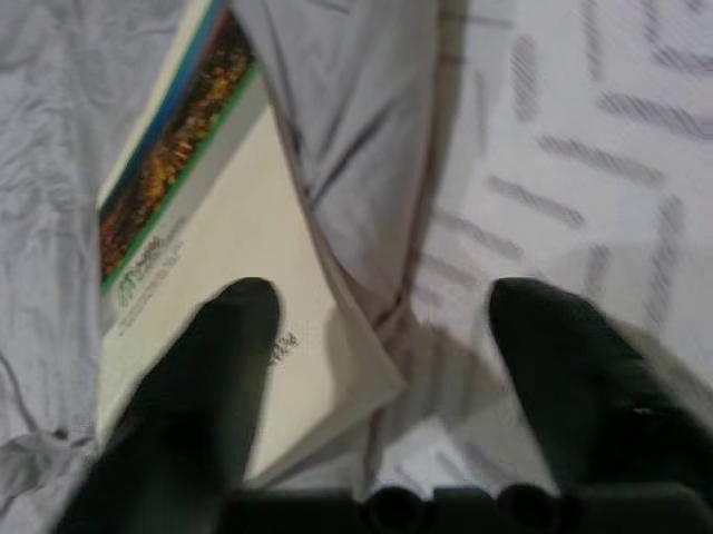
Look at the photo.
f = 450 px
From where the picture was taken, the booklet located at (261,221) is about 16.7 centimetres away.
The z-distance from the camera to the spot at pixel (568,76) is 12.6 centimetres.
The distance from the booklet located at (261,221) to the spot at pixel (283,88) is 5.4 centimetres.
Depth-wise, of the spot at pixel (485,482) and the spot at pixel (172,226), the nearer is the spot at pixel (485,482).
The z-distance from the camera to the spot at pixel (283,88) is 17.6 centimetres.
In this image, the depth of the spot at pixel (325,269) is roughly 13.8 centimetres.
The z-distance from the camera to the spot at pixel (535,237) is 12.7 centimetres.
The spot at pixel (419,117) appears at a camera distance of 14.2 centimetres.
